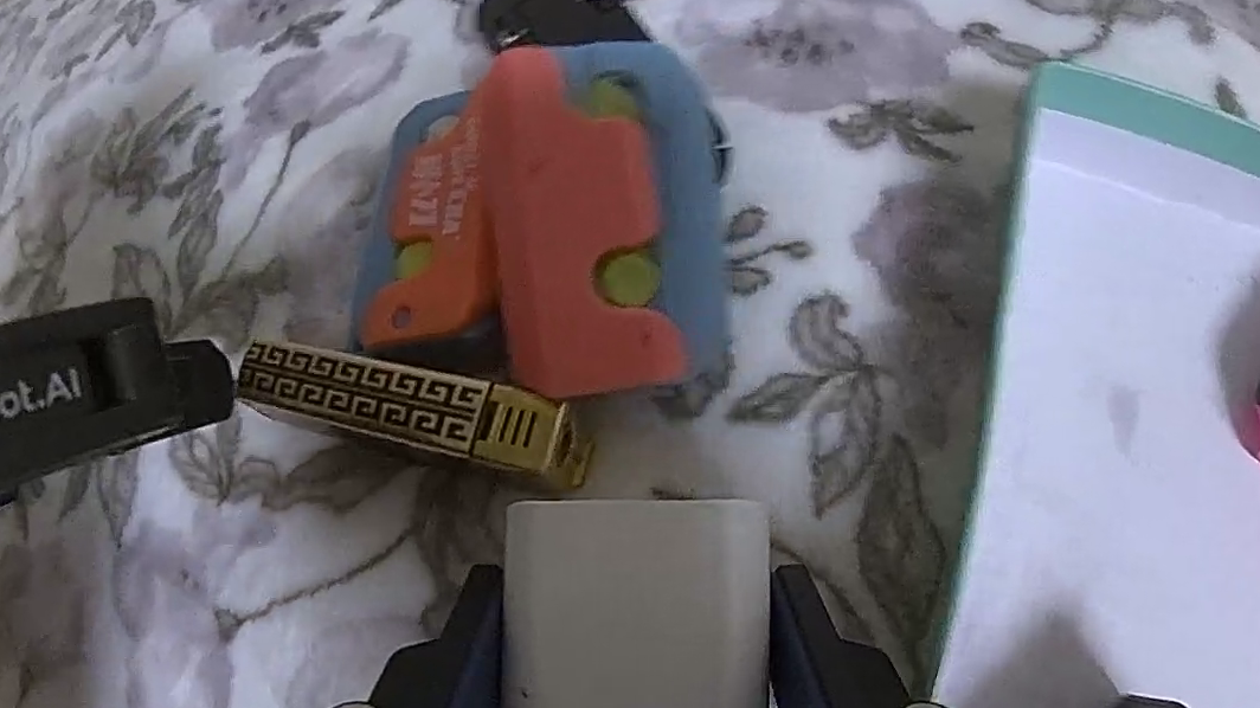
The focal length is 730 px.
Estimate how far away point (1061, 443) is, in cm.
12.6
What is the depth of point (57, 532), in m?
0.173
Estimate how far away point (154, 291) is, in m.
0.197
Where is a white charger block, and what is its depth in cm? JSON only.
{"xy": [632, 603], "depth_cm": 10.4}
